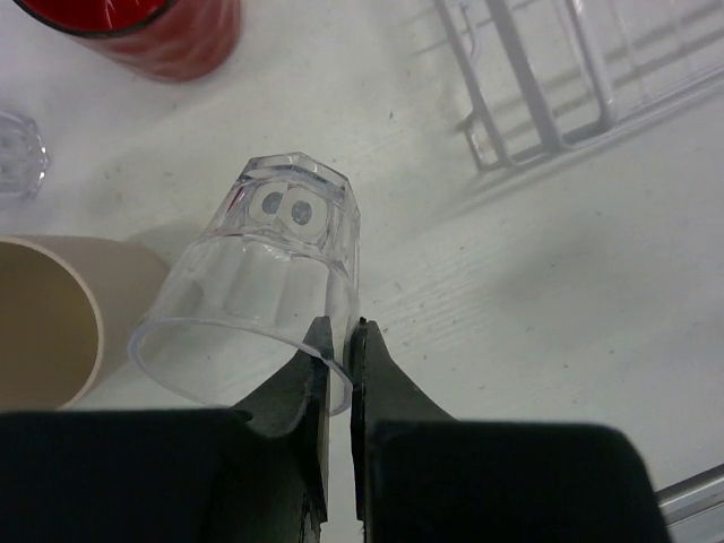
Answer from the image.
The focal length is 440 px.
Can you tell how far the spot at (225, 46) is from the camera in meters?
Approx. 0.247 metres
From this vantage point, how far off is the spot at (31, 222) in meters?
Approx. 0.270 metres
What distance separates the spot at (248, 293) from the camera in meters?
Approx. 0.104 metres
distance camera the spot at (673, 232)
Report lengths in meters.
Approx. 0.284 metres
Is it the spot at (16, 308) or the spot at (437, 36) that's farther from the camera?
The spot at (437, 36)
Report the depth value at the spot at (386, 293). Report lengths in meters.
Approx. 0.283 metres
